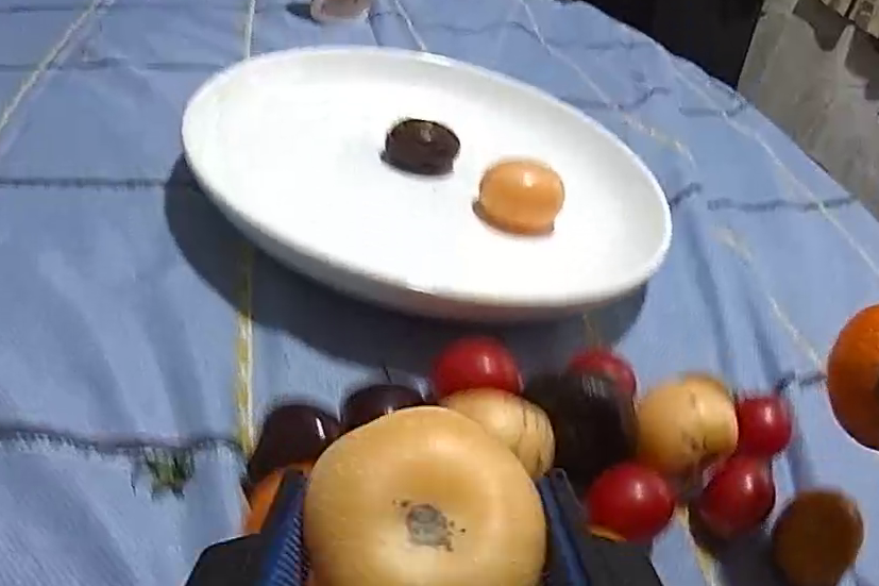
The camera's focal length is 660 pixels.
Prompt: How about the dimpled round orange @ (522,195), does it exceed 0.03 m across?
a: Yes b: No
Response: a

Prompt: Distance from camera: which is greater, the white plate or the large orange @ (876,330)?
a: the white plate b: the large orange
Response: a

